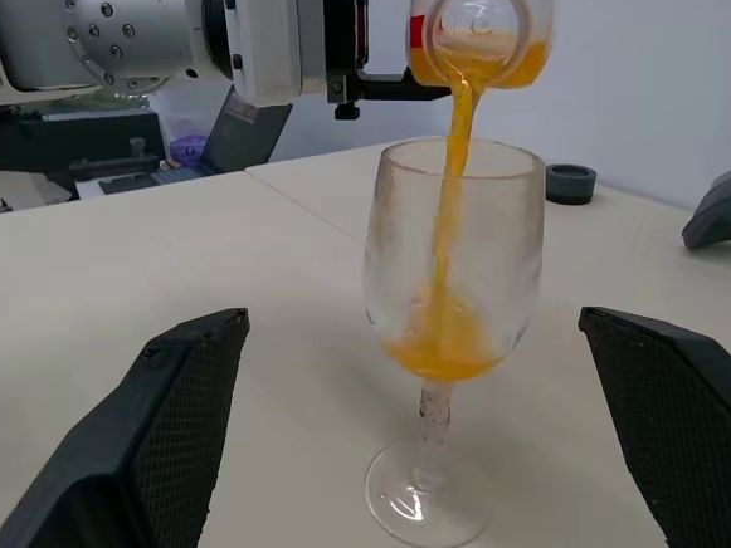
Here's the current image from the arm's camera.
Does the drink at pixel (444, 347) appear closer to the camera than the surface at (597, 205) in this picture?
Yes
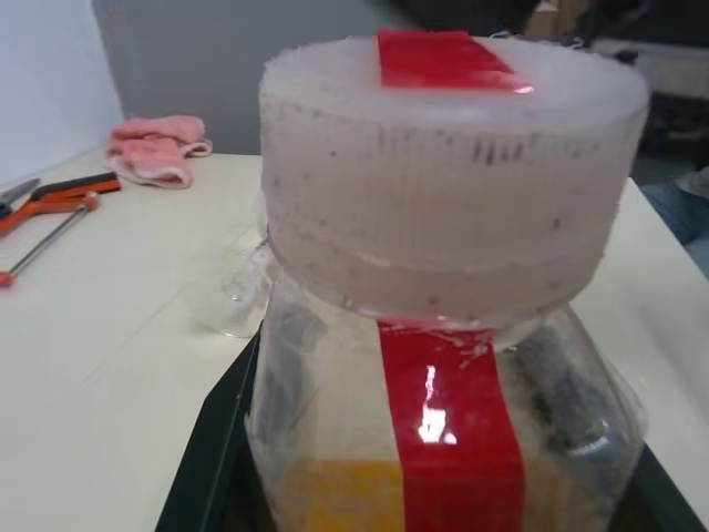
Does the surface at (661, 387) appear closer to the camera than the surface at (195, 121) in this picture?
Yes
